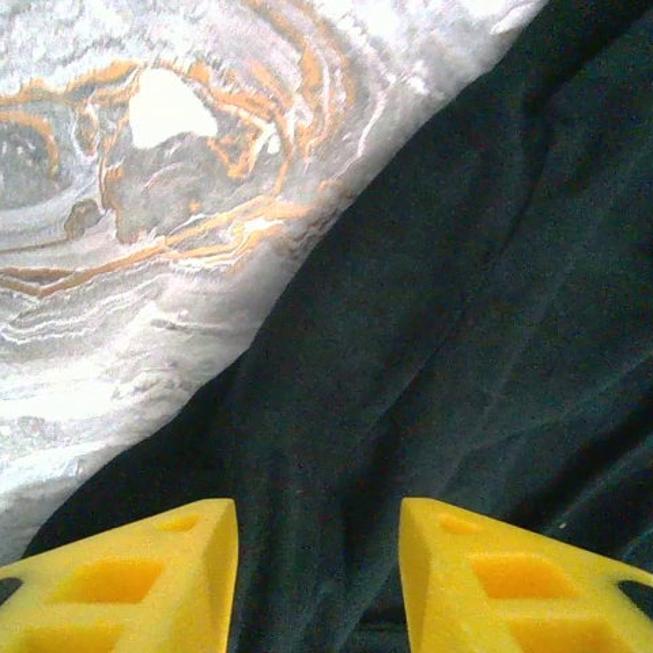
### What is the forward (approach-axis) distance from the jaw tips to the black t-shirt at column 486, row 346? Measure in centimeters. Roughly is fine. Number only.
7

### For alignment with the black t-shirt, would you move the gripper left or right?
right

